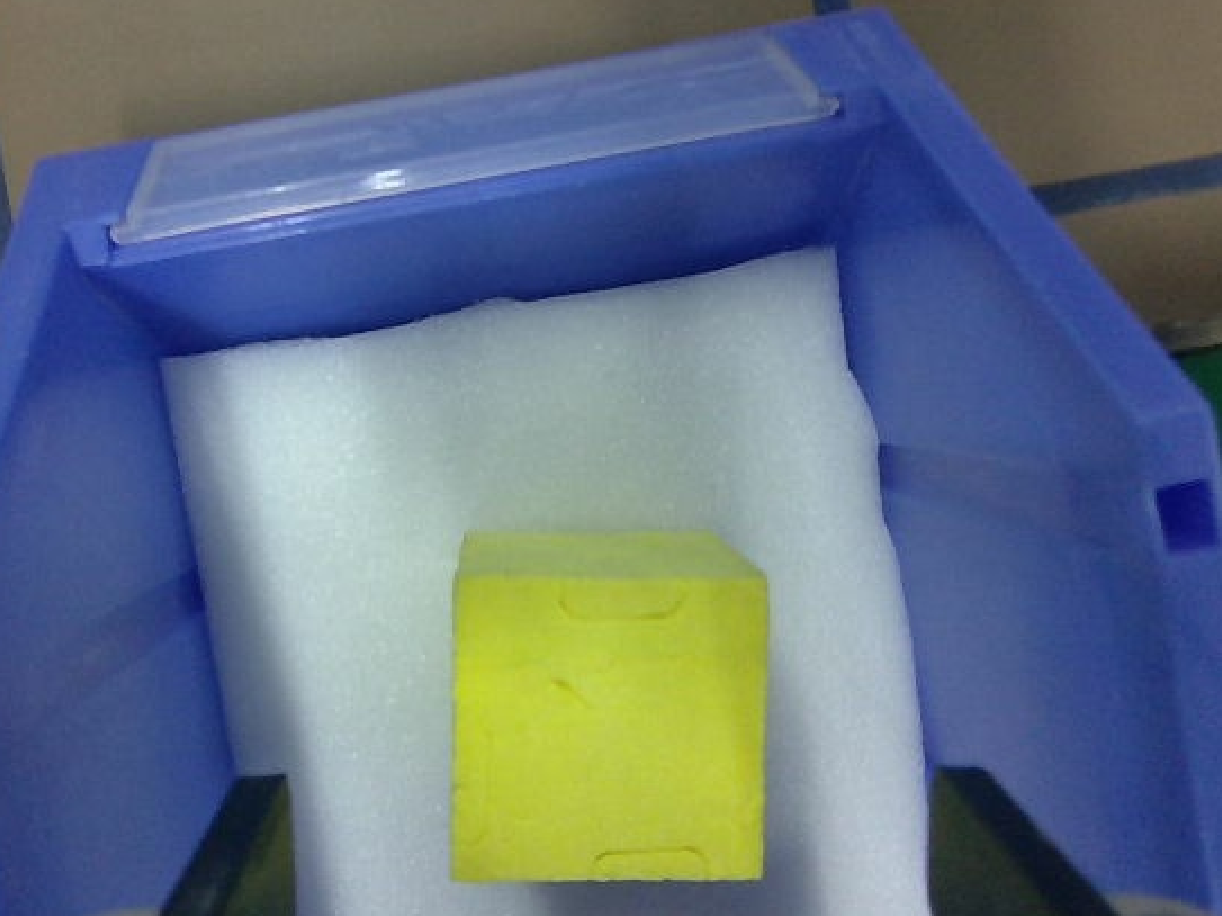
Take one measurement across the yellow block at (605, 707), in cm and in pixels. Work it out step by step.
True size ≈ 5.8 cm
Endpoints: (455, 707), (764, 707)
Apparent size = 764 - 455 = 309 px
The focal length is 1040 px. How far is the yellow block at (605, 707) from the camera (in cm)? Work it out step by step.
Depth = focal length × true size / apparent size = 1040 × 5.8 / 309 = 19.5 cm
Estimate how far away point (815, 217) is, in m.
0.25
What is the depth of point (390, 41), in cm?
28.6
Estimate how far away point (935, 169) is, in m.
0.20
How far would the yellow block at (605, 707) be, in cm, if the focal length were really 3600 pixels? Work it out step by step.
Depth = focal length × true size / apparent size = 3600 × 5.8 / 309 = 67.6 cm
